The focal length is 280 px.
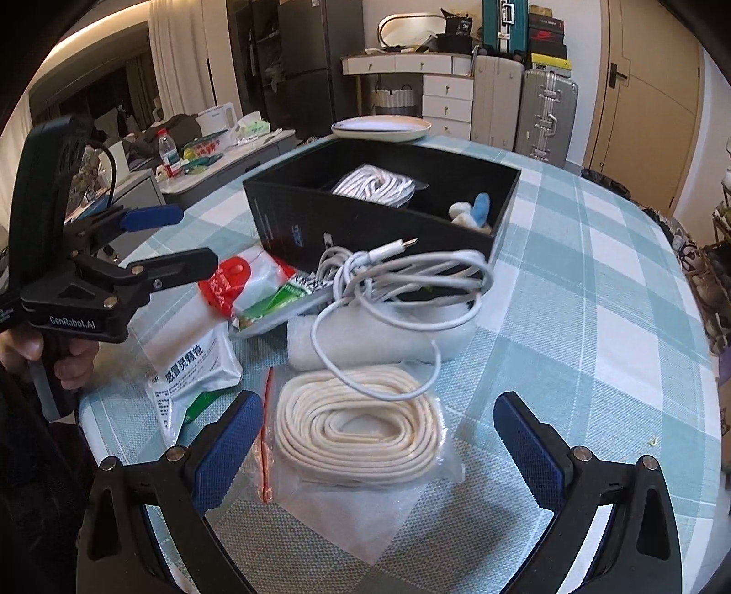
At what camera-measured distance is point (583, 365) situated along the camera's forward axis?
149 mm

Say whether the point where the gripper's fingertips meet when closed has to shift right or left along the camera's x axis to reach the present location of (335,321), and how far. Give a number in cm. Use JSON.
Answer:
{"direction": "left", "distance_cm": 2.1}

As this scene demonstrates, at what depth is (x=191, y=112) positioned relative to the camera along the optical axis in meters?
2.131

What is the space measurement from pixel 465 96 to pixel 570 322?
1857mm

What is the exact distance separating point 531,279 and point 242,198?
0.351 m

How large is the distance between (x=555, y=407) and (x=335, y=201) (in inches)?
6.76

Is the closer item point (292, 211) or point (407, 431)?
point (407, 431)

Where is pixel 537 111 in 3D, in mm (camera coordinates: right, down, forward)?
(942, -1218, 1130)

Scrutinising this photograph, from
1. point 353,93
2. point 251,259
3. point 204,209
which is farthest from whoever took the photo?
point 353,93

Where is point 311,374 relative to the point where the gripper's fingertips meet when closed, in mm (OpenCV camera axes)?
(-35, -8, 4)

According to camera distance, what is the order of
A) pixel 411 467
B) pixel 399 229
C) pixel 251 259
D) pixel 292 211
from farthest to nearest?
pixel 251 259 → pixel 292 211 → pixel 399 229 → pixel 411 467

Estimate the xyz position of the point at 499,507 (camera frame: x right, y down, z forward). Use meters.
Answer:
(0.058, 0.092, 0.103)

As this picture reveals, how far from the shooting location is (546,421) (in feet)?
0.423

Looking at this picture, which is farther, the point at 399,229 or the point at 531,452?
the point at 399,229

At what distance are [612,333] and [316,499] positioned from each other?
23.1cm

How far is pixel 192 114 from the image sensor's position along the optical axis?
132.6 centimetres

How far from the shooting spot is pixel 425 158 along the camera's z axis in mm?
210

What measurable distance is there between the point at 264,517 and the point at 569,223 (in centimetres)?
38.5

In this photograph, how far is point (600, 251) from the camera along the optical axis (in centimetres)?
23.0

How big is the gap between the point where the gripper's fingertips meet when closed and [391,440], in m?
0.024

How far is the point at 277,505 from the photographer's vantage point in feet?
0.351

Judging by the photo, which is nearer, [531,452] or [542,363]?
[531,452]

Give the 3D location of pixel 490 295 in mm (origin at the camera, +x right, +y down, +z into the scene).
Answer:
(80, -15, 191)

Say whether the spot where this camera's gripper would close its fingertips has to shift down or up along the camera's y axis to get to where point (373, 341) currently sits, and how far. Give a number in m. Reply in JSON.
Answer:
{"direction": "up", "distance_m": 0.025}

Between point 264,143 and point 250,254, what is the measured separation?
0.982 m

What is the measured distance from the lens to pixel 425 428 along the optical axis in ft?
0.368

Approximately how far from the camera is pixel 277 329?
0.176 metres
